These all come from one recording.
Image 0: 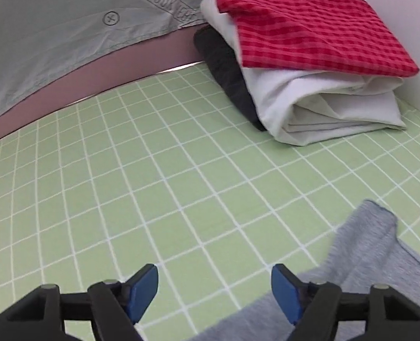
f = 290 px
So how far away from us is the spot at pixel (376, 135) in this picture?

13.6 inches

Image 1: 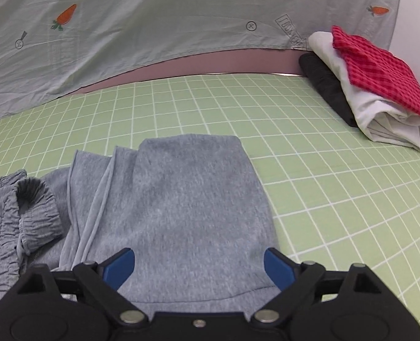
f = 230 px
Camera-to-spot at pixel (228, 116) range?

14.7 inches

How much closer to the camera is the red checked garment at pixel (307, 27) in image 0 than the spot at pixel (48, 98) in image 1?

5.4 inches

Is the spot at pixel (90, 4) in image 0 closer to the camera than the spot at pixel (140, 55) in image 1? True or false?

true

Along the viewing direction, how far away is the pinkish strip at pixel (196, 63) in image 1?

19.9 inches

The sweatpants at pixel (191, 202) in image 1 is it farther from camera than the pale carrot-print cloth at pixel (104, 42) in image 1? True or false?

false

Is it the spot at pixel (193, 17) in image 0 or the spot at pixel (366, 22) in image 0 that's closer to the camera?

the spot at pixel (366, 22) in image 0

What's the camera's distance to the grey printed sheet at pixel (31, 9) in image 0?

13.6 inches

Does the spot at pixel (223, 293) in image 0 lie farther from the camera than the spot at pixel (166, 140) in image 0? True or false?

false

